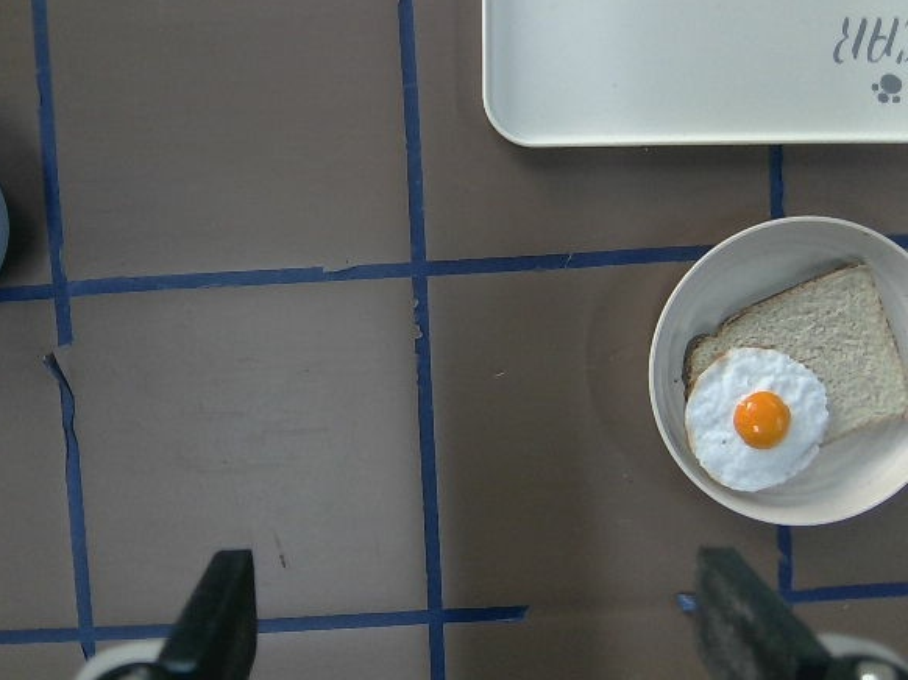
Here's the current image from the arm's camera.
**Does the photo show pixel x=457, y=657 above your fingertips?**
no

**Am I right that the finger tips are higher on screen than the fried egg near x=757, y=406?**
no

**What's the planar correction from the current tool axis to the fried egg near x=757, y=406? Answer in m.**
0.20 metres right; 0.04 metres down

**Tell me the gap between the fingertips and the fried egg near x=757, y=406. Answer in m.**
0.36 metres

